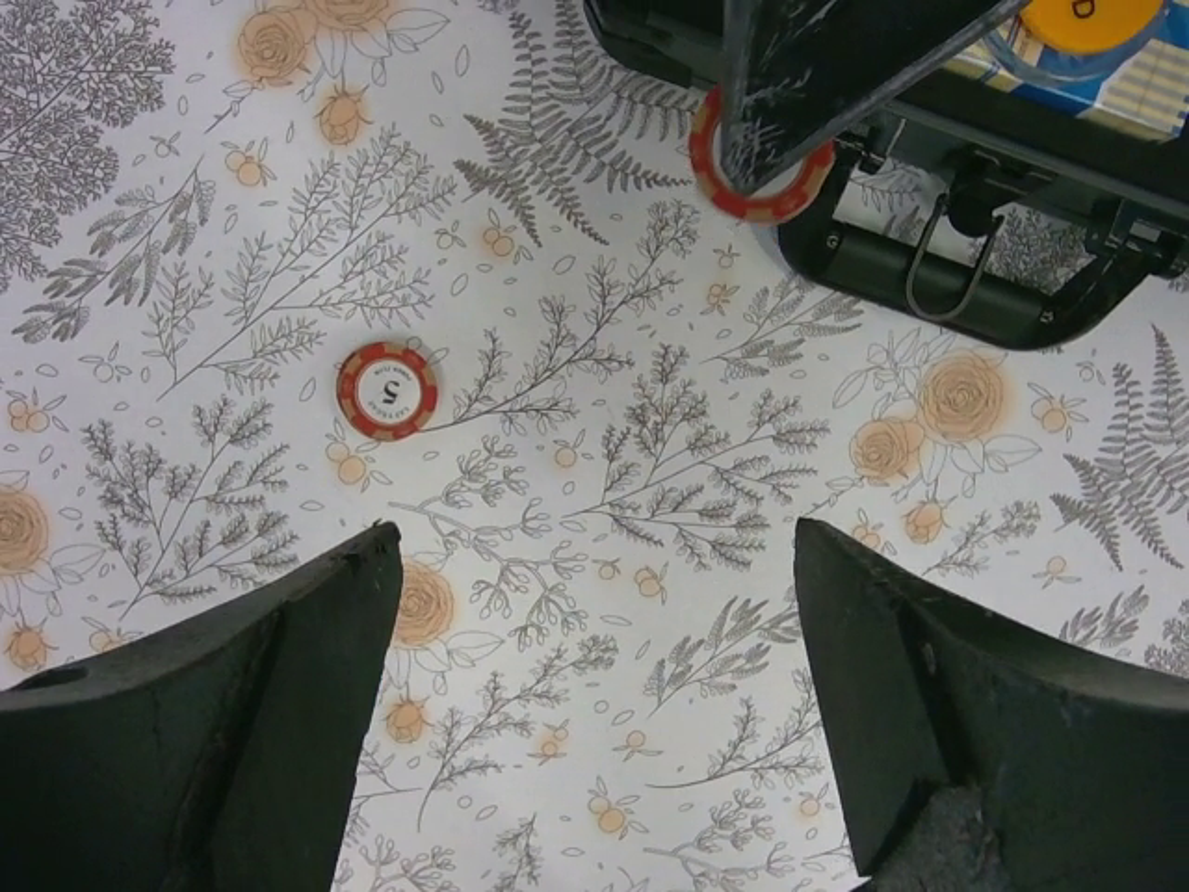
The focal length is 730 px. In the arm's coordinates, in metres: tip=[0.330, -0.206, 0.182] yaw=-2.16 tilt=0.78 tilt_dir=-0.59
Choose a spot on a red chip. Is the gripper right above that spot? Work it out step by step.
Red chip: pixel (385, 380)
Spot straight below the gripper: (599, 460)
Offset right in the image ≈ -0.088 m
Offset up in the image ≈ 0.035 m
Image right, in the arm's axes = (cos(yaw), sin(yaw)) = (cos(-2.16), sin(-2.16)) = (-0.556, -0.831)
Image up, in the arm's axes = (-sin(yaw), cos(yaw)) = (0.831, -0.556)
Move = offset right · image right + offset up · image up = -0.088 · (-0.556, -0.831) + 0.035 · (0.831, -0.556) = (0.078, 0.054) m
New position = tip + move = (0.330, -0.206) + (0.078, 0.054) = (0.408, -0.152) m
Distance to move = √(0.078² + 0.054²) = 0.095 m
Lined up (within 0.02 m)? 0.095 ≥ 0.02, so no
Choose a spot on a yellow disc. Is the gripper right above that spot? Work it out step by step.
Yellow disc: pixel (1074, 26)
Spot straight below the gripper: (599, 460)
Offset right in the image ≈ 0.152 m
Offset up in the image ≈ 0.145 m
Image right, in the arm's axes = (cos(yaw), sin(yaw)) = (cos(-2.16), sin(-2.16)) = (-0.556, -0.831)
Image up, in the arm's axes = (-sin(yaw), cos(yaw)) = (0.831, -0.556)
Move = offset right · image right + offset up · image up = 0.152 · (-0.556, -0.831) + 0.145 · (0.831, -0.556) = (0.036, -0.207) m
New position = tip + move = (0.330, -0.206) + (0.036, -0.207) = (0.366, -0.413) m
Distance to move = √(0.036² + (-0.207)²) = 0.210 m
Lined up (within 0.02 m)? 0.210 ≥ 0.02, so no
